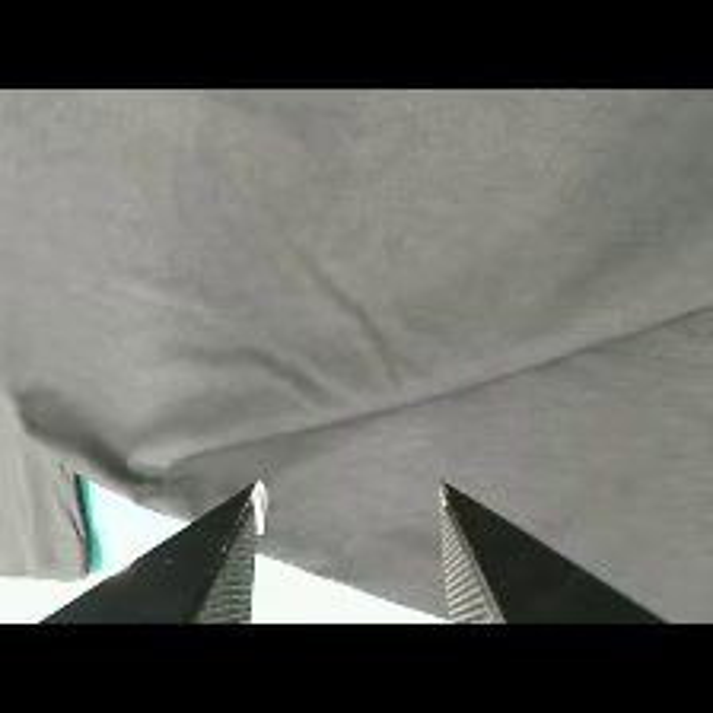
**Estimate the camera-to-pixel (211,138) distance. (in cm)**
I'd estimate 36.7 centimeters.

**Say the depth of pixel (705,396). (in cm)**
Looks like 27.4 centimeters.

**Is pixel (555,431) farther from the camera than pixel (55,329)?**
no

